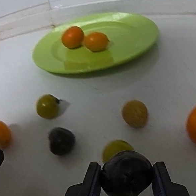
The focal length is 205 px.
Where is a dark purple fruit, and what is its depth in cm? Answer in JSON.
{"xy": [127, 180], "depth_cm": 10.4}
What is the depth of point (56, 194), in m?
0.166
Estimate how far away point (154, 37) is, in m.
0.306
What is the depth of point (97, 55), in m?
0.312
